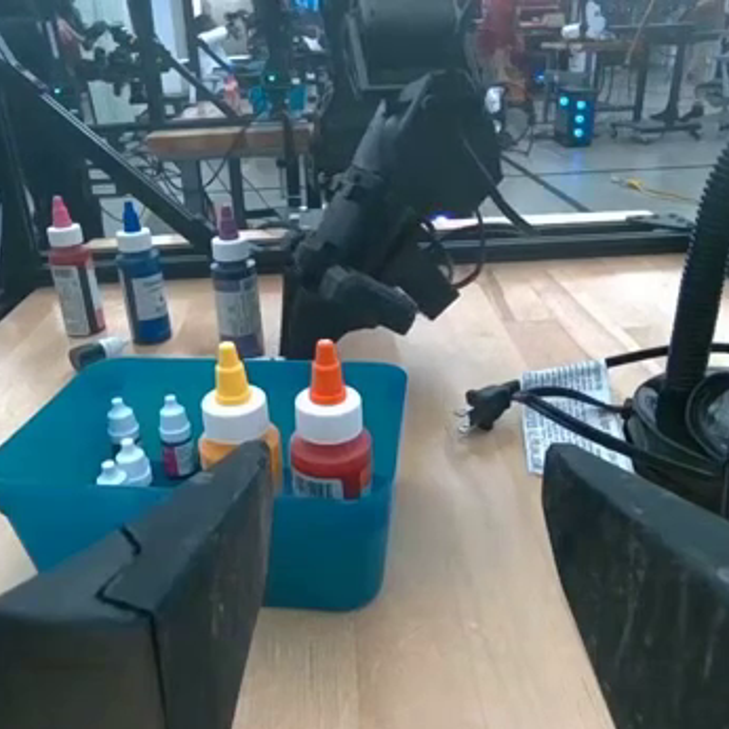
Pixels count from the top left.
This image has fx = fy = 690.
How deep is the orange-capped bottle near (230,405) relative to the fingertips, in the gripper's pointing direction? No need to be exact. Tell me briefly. 6 inches in the pointing direction.
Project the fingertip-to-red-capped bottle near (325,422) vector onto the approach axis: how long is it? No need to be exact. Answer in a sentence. It's 6 inches.
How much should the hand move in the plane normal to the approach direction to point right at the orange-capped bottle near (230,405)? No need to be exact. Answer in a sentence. Go 2 inches left and 2 inches down.
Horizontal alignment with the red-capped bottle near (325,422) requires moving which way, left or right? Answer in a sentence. For the red-capped bottle near (325,422), it's left.
